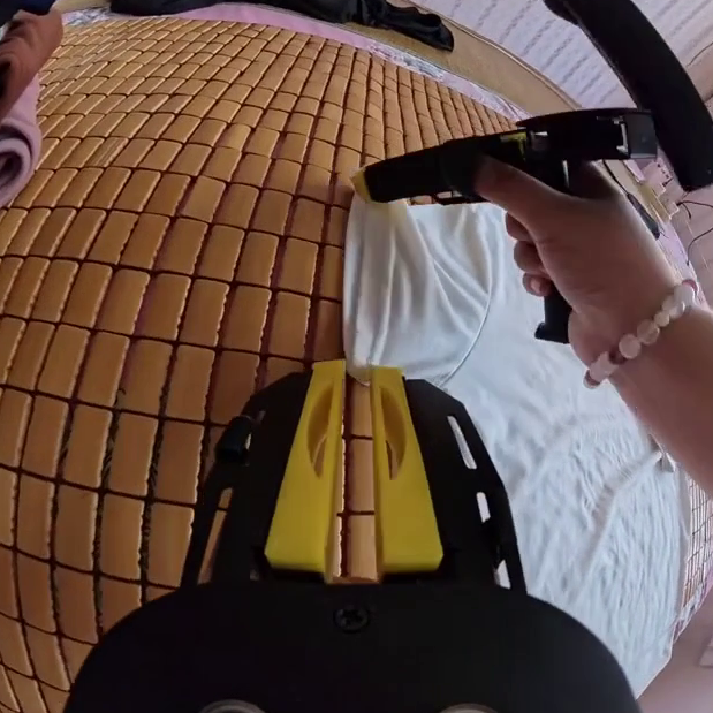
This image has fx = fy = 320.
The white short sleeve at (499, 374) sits 8.2 inches from the camera.
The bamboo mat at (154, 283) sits 5.9 inches from the camera.
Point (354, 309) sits 7.2 inches from the camera.
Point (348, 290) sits 7.2 inches from the camera.
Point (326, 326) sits 6.9 inches from the camera.
